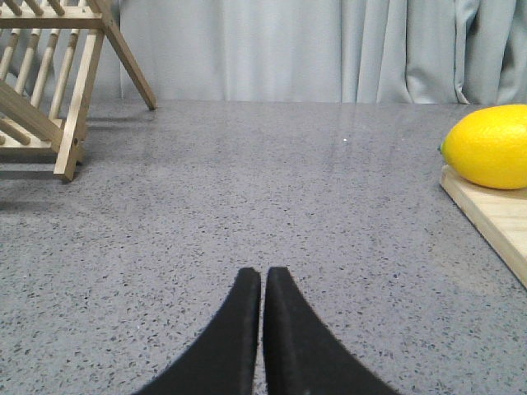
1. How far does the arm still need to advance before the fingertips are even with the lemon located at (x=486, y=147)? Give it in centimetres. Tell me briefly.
About 19.6 centimeters, forward only.
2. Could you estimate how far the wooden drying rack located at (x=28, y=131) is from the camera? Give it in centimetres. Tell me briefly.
Close to 35.2 centimeters.
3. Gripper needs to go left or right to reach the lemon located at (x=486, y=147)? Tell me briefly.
Looks like right.
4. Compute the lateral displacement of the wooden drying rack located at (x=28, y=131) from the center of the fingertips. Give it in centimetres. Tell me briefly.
Looks like 19.8 centimeters to the left.
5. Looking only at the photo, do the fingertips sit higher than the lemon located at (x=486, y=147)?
No.
